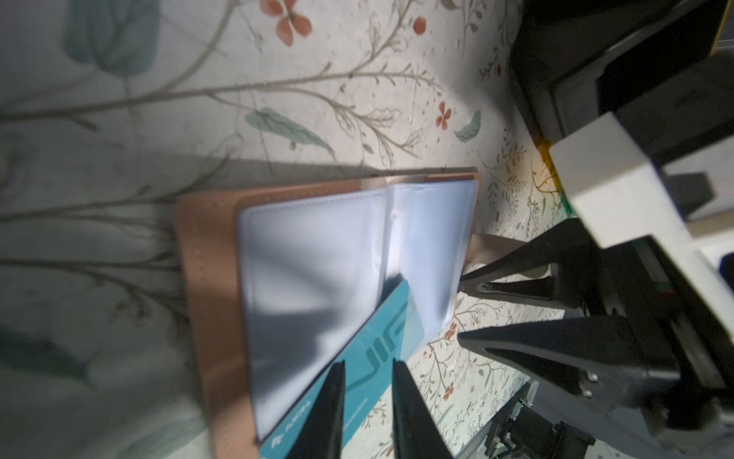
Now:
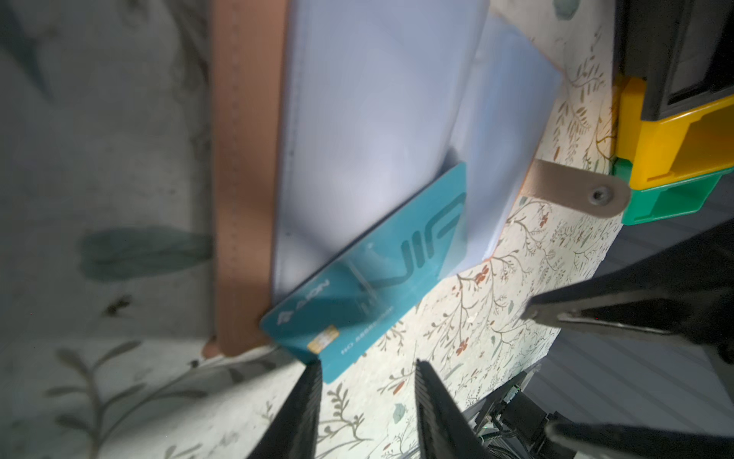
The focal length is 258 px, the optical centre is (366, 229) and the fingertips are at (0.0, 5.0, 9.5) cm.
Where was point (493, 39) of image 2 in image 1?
[403, 199]
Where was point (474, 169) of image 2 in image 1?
[413, 275]
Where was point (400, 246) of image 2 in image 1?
[364, 354]
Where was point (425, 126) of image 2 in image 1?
[359, 283]
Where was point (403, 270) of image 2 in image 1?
[371, 368]
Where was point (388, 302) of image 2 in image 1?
[362, 396]
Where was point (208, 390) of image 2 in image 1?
out of view
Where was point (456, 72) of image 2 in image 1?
[374, 239]
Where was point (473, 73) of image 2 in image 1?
[394, 224]
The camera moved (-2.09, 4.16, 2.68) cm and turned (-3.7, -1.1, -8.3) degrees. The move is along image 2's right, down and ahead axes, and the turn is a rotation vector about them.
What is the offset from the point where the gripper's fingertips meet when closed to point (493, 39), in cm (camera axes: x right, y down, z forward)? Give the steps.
In image 1: (403, 199)
Lens distortion: small
With the camera's turn undone = (403, 199) rotated by (3.7, 1.1, 8.3) degrees = (414, 188)
Parallax in y = 188 − 39 = 149 px
Pixels from centre = 188 − 229 = -41 px
Depth = (focal length × move down − pixels from centre × move ahead) / parallax = (258 × 4.16 − (-41) × 2.68) / 149 = (1073.28 − (-109.88)) / 149 = 1183.16 / 149 = 7.9 cm
Right of the camera ≈ 3.9 cm
Down from the camera ≈ -5.5 cm
Offset = (right, down, depth) − fingertips = (3.9, -5.5, 7.9) − (0.0, 5.0, 9.5) = (3.9, -10.5, -1.6) cm
If I closed now, would that point be between the fingertips? no
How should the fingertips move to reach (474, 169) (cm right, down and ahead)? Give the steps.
In image 1: (413, 275)
Lens distortion: small
With the camera's turn undone = (413, 275) rotated by (3.7, 1.1, 8.3) degrees = (412, 265)
Parallax in y = 265 − 169 = 96 px
Pixels from centre = 265 − 229 = 36 px
Depth = (focal length × move down − pixels from centre × move ahead) / parallax = (258 × 4.16 − 36 × 2.68) / 96 = (1073.28 − 96.48) / 96 = 976.8 / 96 = 10.2 cm
Right of the camera ≈ 4.2 cm
Down from the camera ≈ -2.2 cm
Offset = (right, down, depth) − fingertips = (4.2, -2.2, 10.2) − (0.0, 5.0, 9.5) = (4.2, -7.2, 0.7) cm
If I closed now, would that point be between the fingertips? no
